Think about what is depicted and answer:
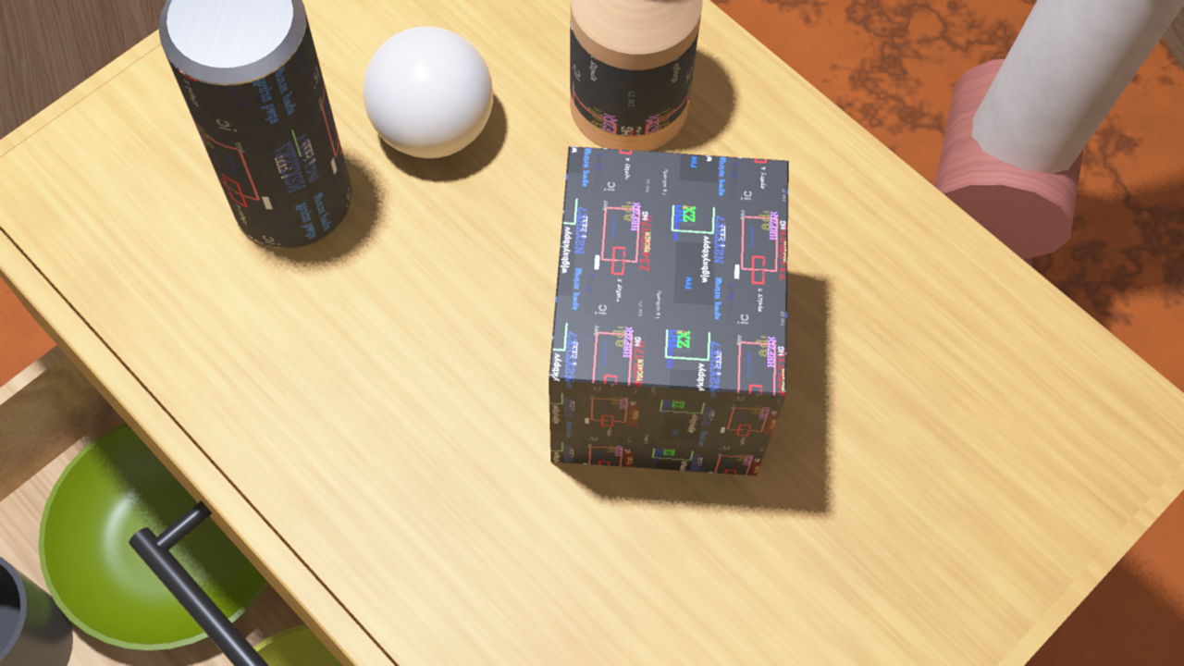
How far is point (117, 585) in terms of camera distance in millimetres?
811

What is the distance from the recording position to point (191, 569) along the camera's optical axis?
2.678 ft

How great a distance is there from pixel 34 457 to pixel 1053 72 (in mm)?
597

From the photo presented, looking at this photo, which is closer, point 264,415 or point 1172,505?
point 264,415

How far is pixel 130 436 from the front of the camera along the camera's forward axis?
0.829 m

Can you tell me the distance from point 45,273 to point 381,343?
15.0 centimetres

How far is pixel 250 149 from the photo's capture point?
559mm

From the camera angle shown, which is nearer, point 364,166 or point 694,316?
point 694,316

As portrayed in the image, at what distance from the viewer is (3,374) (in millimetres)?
1007

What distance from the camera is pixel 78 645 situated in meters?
0.802

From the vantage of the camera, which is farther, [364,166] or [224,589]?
[224,589]

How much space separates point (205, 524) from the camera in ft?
2.713

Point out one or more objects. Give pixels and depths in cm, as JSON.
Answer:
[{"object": "can", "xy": [261, 114], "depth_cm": 54.0}, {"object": "box", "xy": [670, 311], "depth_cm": 53.0}]

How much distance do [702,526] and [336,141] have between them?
0.714ft

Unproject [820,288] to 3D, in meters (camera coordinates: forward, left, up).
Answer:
(0.635, -0.099, 0.020)

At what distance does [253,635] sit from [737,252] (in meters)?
0.408

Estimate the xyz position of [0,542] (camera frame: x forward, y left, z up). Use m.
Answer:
(0.825, 0.334, -0.118)

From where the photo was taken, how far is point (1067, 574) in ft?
1.915
